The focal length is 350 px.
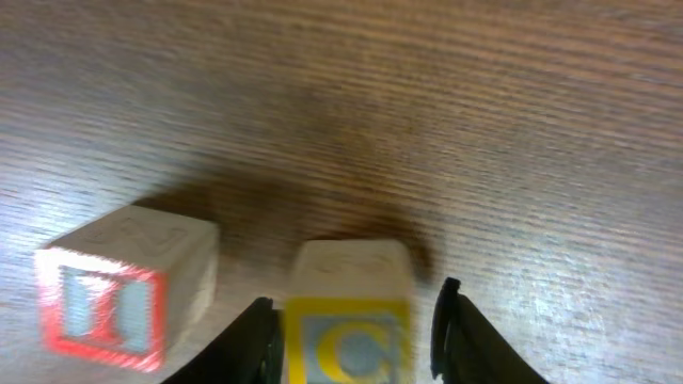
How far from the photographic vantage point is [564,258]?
101 millimetres

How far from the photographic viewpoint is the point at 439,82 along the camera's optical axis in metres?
0.090

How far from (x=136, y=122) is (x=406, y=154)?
3.07 inches

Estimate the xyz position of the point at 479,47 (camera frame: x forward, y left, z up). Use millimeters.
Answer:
(87, -36, 36)

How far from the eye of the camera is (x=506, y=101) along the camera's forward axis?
0.297 ft

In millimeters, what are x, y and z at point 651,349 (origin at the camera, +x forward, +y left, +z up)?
(108, -98, -50)

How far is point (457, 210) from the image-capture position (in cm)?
10.0

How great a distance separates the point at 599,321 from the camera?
10.6 centimetres

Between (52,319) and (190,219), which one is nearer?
(52,319)

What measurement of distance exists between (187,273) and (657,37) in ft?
0.432

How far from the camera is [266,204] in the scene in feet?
0.339

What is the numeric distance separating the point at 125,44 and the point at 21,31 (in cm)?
2.9

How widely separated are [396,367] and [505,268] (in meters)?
0.049

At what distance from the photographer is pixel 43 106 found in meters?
0.100

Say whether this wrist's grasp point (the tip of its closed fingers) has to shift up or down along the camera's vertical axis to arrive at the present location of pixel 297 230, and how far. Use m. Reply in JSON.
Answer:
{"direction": "up", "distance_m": 0.023}

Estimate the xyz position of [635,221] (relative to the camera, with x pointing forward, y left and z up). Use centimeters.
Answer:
(9.7, -8.4, -0.9)

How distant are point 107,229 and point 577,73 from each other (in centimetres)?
12.7

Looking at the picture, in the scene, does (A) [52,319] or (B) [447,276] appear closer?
(A) [52,319]

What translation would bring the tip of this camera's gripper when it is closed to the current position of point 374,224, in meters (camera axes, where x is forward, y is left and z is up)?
(0.008, -0.011, 0.025)

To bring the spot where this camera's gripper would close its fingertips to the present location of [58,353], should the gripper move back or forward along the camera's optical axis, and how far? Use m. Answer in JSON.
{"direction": "forward", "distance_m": 0.031}

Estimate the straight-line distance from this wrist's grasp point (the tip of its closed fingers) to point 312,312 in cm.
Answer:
2.2

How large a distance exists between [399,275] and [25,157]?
11.7 centimetres

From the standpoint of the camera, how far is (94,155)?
103mm

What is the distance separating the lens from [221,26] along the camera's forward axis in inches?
3.56
